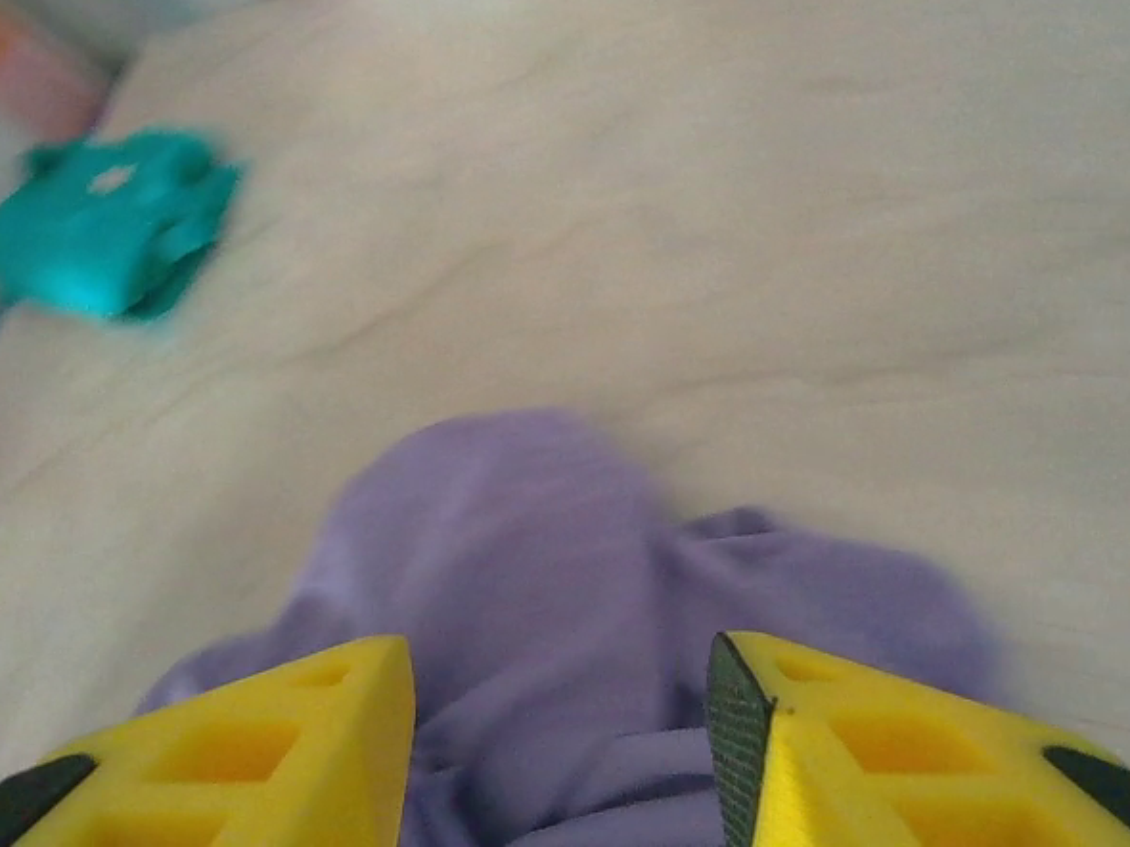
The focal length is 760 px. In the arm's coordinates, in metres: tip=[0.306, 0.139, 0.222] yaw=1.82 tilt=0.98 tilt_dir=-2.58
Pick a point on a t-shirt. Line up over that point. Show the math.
T-shirt: pixel (519, 579)
Where the gripper would land: (813, 726)
Error right in the picture ≈ -0.094 m
Error up in the picture ≈ 0.053 m
Picture right, in the arm's axes = (cos(yaw), sin(yaw)) = (cos(1.82), sin(1.82)) = (-0.247, 0.969)
Picture up, in the arm's axes = (-sin(yaw), cos(yaw)) = (-0.969, -0.247)
Move = error right * picture right + error up * picture up = -0.094 * (-0.247, 0.969) + 0.053 * (-0.969, -0.247) = (-0.028, -0.104) m
Goal = tip + move = (0.306, 0.139) + (-0.028, -0.104) = (0.278, 0.035) m
Length of the move = sqrt((-0.028)^2 + (-0.104)^2) = 0.108 m
Already lined up (within 0.02 m)? 0.108 >= 0.02, so no
